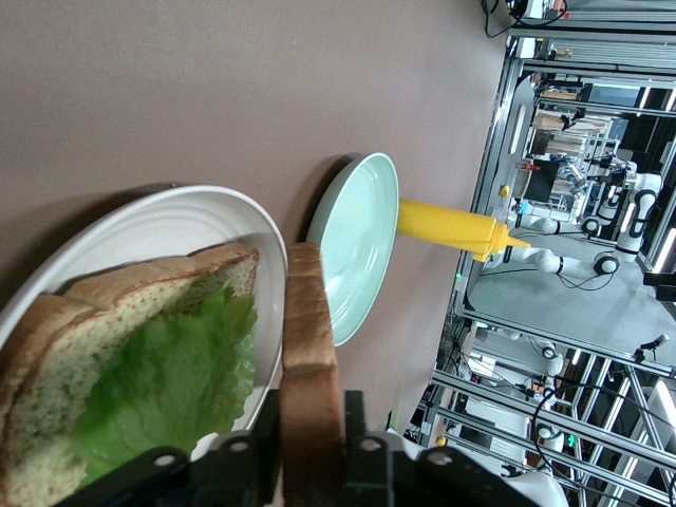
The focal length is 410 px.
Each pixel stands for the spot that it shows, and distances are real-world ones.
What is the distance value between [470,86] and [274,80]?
699 mm

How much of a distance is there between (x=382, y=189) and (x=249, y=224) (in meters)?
0.230

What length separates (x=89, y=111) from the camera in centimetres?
16.8

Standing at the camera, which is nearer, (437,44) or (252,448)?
(252,448)

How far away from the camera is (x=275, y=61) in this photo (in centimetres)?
26.6

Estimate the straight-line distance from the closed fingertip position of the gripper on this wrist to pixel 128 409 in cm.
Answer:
8.6

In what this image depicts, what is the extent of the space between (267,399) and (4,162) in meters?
0.128

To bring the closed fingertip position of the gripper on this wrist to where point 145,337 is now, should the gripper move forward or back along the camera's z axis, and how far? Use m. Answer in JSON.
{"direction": "forward", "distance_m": 0.026}

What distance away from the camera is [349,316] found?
47.2cm

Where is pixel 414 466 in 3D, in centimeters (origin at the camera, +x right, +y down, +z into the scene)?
(2.0, 5.8, 11.4)

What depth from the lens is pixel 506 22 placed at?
1033 millimetres

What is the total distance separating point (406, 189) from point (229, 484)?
0.552 m

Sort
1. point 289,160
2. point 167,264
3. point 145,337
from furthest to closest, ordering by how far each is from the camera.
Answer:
point 289,160 > point 167,264 > point 145,337

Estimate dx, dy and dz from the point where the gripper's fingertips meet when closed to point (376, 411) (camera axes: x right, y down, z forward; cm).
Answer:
(8.1, 24.5, 65.4)

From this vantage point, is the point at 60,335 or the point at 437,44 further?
the point at 437,44

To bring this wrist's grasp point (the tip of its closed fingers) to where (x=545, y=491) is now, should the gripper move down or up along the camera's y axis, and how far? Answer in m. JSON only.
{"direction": "down", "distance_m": 0.387}

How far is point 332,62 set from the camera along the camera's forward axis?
330mm

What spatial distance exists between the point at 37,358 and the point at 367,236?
14.33 inches

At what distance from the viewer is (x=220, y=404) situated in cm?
21.5

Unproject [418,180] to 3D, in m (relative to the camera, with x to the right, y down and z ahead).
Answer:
(0.125, -0.126, 0.660)

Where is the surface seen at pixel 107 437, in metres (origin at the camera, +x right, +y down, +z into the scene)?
(-0.102, 0.078, 0.176)

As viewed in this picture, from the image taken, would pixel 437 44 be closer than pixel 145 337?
No

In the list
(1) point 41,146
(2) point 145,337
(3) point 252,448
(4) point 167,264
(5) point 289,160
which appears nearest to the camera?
(3) point 252,448

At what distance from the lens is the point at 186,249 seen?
0.762 ft

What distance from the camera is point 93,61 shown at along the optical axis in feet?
0.543

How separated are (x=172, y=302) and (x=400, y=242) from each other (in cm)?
49.3

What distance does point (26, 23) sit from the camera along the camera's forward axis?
0.143 m
